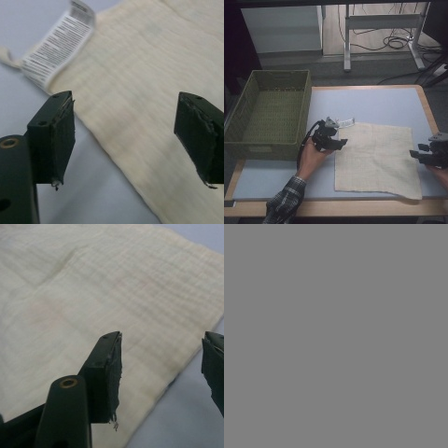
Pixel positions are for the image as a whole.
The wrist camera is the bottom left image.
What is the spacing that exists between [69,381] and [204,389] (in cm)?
9.3

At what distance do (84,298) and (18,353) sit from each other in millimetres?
70

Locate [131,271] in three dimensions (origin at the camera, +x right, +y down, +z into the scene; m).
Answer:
(0.019, -0.061, 0.191)

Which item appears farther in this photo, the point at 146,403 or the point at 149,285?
the point at 149,285

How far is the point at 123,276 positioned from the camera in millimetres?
190

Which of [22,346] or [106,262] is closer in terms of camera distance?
[22,346]

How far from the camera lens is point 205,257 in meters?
0.179

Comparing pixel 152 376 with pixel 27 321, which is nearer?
pixel 152 376

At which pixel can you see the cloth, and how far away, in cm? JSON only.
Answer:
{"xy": [64, 303], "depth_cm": 19.0}

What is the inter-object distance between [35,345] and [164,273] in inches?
4.99

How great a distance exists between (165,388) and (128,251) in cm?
14.3

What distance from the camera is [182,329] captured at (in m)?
0.149

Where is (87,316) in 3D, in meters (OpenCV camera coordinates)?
(-0.020, -0.016, 0.177)

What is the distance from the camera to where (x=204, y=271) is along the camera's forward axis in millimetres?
172

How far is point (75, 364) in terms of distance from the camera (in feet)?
0.516

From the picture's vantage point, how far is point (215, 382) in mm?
80

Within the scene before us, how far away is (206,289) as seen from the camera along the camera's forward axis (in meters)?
0.161

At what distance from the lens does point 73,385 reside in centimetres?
6.9
